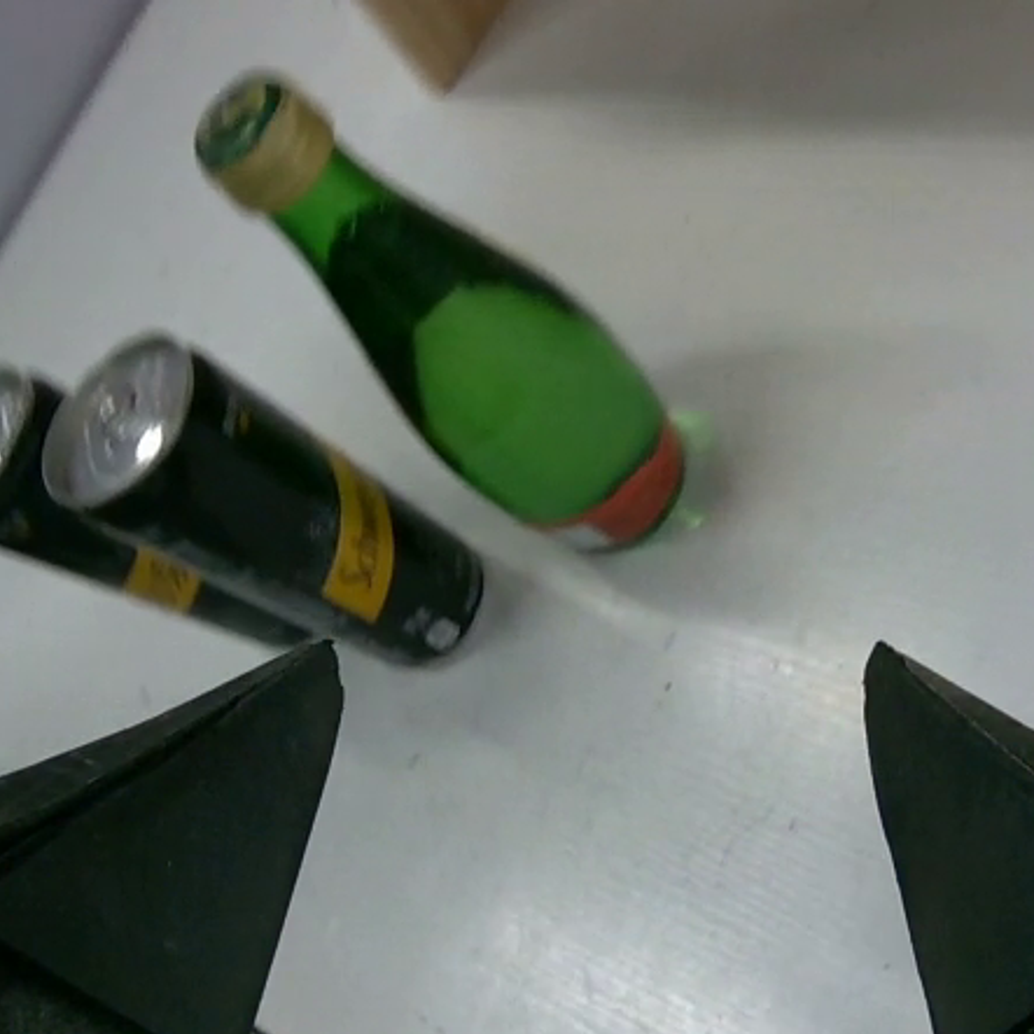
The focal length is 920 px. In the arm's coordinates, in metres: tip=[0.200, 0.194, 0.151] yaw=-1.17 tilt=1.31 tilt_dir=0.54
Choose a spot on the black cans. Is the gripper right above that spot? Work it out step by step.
Black cans: pixel (264, 502)
Where the gripper would land: (842, 793)
Gap right in the picture ~ -0.128 m
Gap up in the picture ~ 0.073 m
Picture right, in the arm's axes = (cos(yaw), sin(yaw)) = (cos(-1.17), sin(-1.17)) = (0.390, -0.921)
Picture up, in the arm's axes = (-sin(yaw), cos(yaw)) = (0.921, 0.390)
Move = gap right * picture right + gap up * picture up = -0.128 * (0.390, -0.921) + 0.073 * (0.921, 0.390) = (0.017, 0.146) m
New position = tip + move = (0.200, 0.194) + (0.017, 0.146) = (0.217, 0.340) m
Distance to move = sqrt(0.017**2 + 0.146**2) = 0.147 m
Lined up (within 0.02 m)? 0.147 >= 0.02, so no
